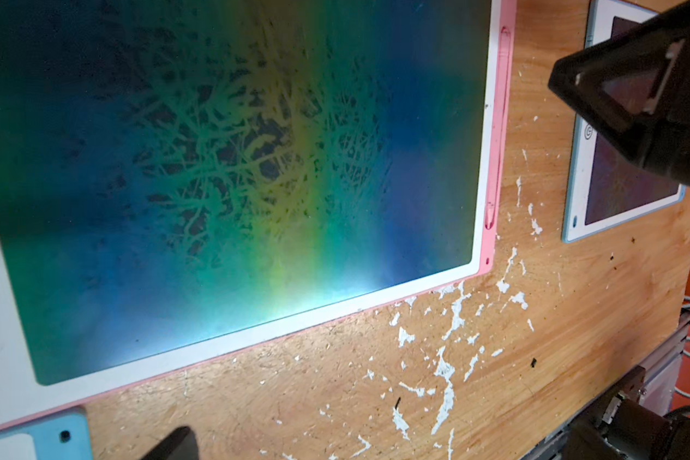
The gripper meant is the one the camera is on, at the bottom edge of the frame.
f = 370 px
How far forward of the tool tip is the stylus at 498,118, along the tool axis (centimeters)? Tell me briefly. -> Something like 19.4 centimeters.
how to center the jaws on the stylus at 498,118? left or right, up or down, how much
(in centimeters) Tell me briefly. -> The offset is 8.1 centimeters right and 4.4 centimeters up.
